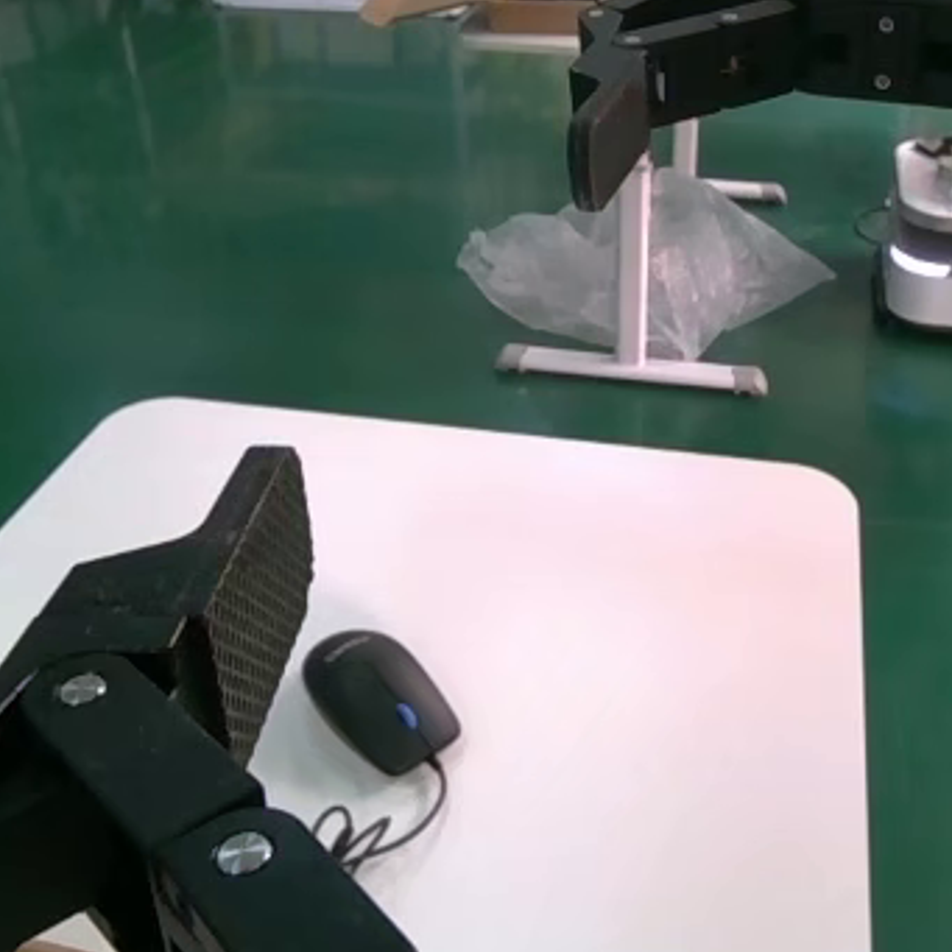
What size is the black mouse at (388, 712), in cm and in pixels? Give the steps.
Physical size ≈ 7.9 cm
Edges: (330, 638), (423, 757)
Size in pixels = sqrt((423 - 330)^2 + (757 - 638)^2) = 151 px
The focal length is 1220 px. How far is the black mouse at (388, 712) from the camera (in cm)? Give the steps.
Depth = focal length * physical size / size in pixels = 1220 * 7.9 / 151 = 63.8 cm
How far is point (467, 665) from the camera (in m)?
0.702
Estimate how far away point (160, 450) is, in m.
0.853
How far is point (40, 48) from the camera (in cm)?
393.8
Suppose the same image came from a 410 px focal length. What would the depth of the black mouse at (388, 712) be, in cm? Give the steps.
Depth = focal length * physical size / size in pixels = 410 * 7.9 / 151 = 21.5 cm
